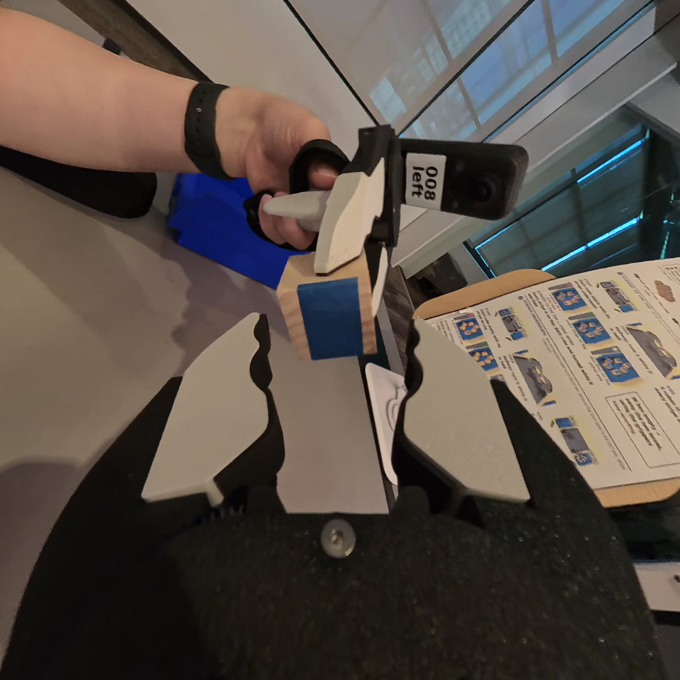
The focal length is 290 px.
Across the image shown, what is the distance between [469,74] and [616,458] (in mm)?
3275

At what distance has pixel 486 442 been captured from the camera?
70 millimetres

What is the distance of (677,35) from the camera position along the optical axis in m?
2.202

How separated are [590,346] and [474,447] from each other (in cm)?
45.3

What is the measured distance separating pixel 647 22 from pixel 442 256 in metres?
2.354

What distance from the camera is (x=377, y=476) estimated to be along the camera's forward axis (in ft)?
1.472

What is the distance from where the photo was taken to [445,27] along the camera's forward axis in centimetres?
215.6

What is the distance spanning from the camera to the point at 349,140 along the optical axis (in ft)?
8.659

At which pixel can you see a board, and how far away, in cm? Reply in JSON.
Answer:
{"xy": [570, 368], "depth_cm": 39.1}

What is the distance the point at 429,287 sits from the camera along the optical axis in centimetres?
414.3

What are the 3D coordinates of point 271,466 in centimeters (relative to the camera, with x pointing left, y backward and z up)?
(1.7, -7.2, -3.2)

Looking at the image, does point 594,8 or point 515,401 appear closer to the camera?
point 515,401

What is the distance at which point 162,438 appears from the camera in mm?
69

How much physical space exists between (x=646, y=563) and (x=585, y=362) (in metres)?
3.775

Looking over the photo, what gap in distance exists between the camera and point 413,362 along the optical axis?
97 millimetres

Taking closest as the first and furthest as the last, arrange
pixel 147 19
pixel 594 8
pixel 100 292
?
1. pixel 100 292
2. pixel 147 19
3. pixel 594 8

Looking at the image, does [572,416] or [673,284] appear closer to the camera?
[572,416]

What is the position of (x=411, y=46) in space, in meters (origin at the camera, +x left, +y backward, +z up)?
(-0.557, -2.216, 2.282)
